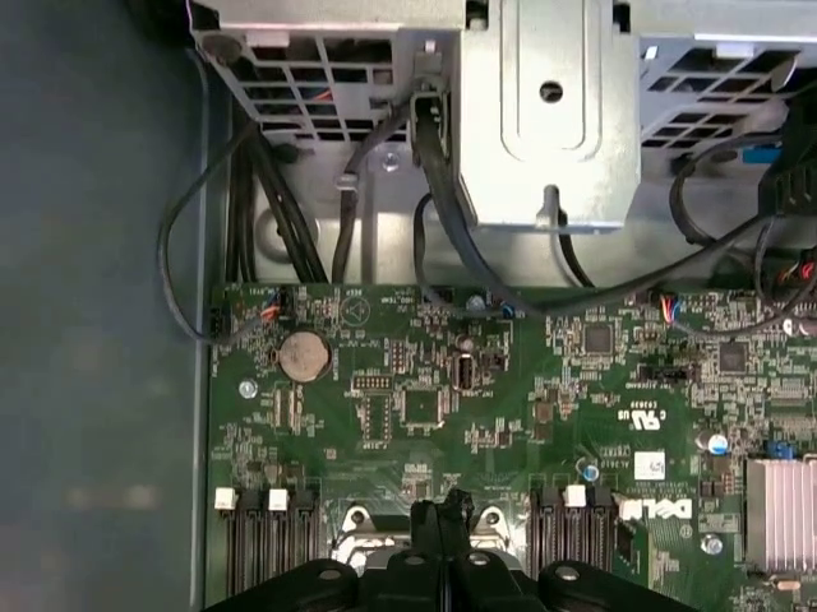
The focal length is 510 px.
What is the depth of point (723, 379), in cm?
21.6
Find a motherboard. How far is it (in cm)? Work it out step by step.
Position in the image: (626, 445)
Edge pixels: (208, 443), (808, 452)
Span in pixels = √((808 − 208)² + (452 − 443)²) = 600 px
Actual span ≈ 25.6 cm
Distance from the camera = focal length × actual span ÷ span in pixels = 510 × 25.6 ÷ 600 = 21.8 cm
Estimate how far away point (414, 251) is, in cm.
23.0
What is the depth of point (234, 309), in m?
0.213
